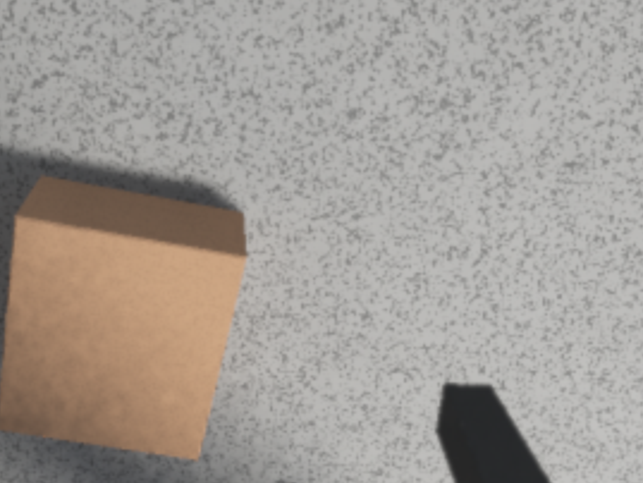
Prompt: Is pixel column 572, row 321 at less than 0.2 metres from the camera? Write 1 for yes and 0 for no.
Response: 0

Prompt: If you measured from the camera, how much farther would pixel column 261, row 295 be than the box at column 118, row 316?
Response: approximately 0.049 metres

Prompt: distance from camera to pixel column 448, row 254?
Response: approximately 0.298 metres

Prompt: Find the real distance, not the image one, between pixel column 500, row 187 and the box at column 118, row 316.
Response: approximately 0.156 metres

Prompt: Along the viewing direction, how far away is pixel column 137, row 386?
Response: approximately 0.261 metres

